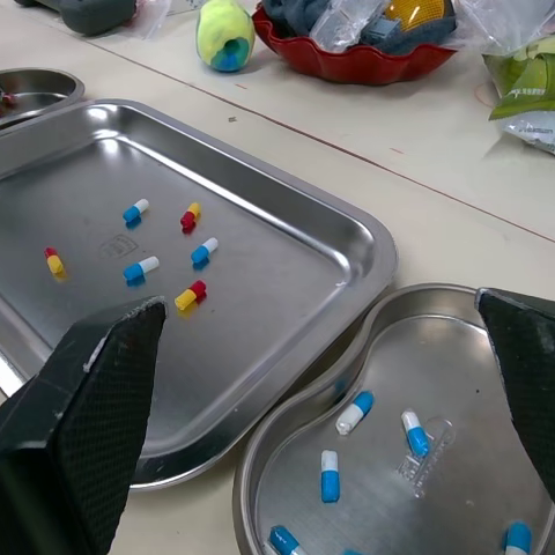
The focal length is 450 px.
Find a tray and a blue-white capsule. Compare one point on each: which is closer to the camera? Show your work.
Tray: pixel (301, 263), depth ≈ 28.2 cm
Blue-white capsule: pixel (416, 436), depth ≈ 19.5 cm
Comparison: 19.5 < 28.2
Answer: blue-white capsule
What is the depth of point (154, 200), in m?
0.325
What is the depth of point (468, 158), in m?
0.372
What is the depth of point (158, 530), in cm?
17.0
